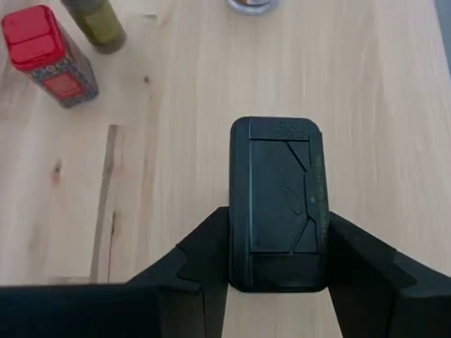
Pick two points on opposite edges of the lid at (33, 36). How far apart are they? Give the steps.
Actual span ≈ 4.9 cm
Edges: (6, 45), (58, 30)
Span in the image = √((58 − 6)² + (45 − 30)²) = 54 px
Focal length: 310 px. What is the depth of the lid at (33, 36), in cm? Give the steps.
Depth = focal length × actual span ÷ span in the image = 310 × 4.9 ÷ 54 = 28.1 cm
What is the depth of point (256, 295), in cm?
16.5
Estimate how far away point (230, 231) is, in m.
0.091
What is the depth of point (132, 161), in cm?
33.7
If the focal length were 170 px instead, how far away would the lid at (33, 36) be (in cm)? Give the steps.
Depth = focal length × actual span ÷ span in the image = 170 × 4.9 ÷ 54 = 15.4 cm
